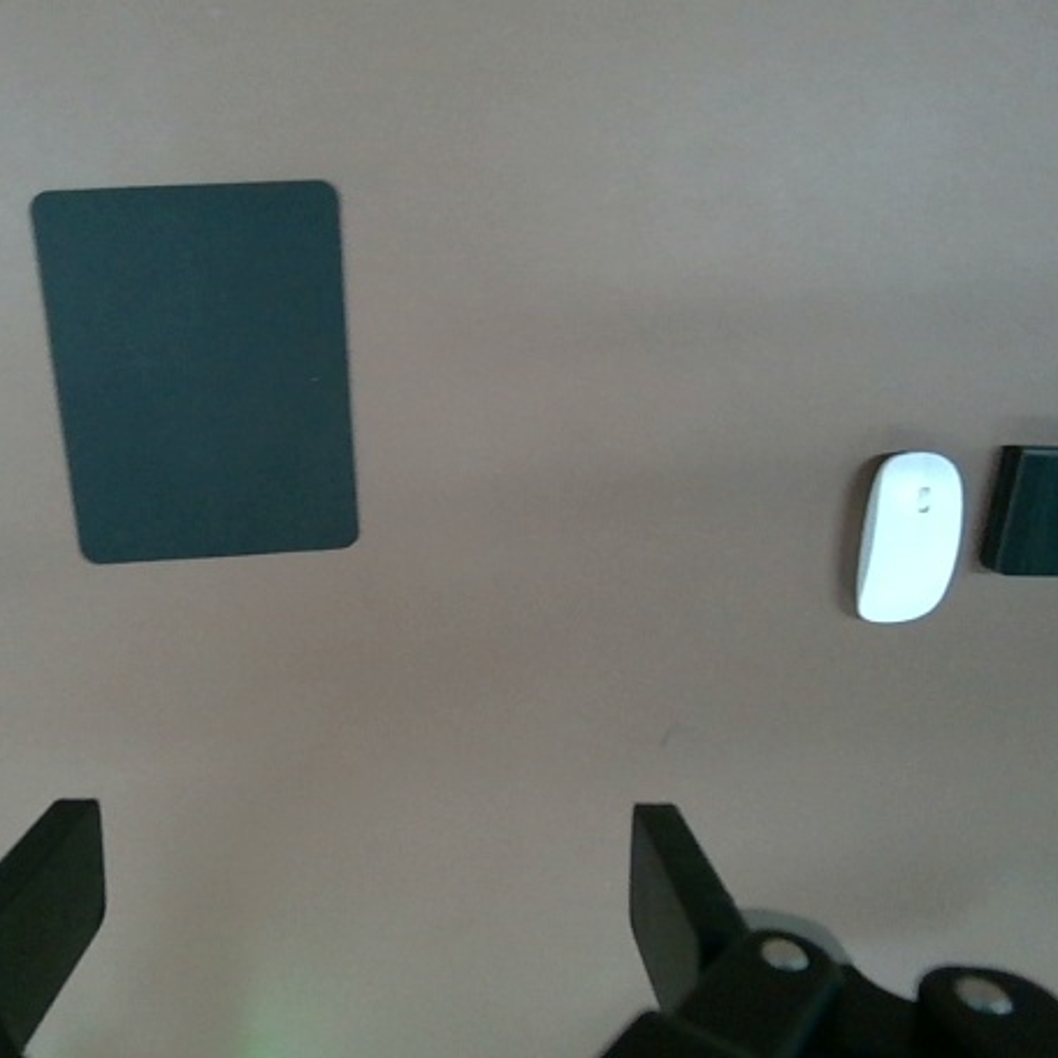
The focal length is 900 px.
Query: Would the NumPy slice img[:, img.shape[1] // 2:] include the white oval mouse?
A. yes B. no
Result: A. yes
Query: Compared with the spot now at the image centre, does the white oval mouse slip out of the picture earlier or later when the camera turns left?
A. earlier B. later
Result: A. earlier
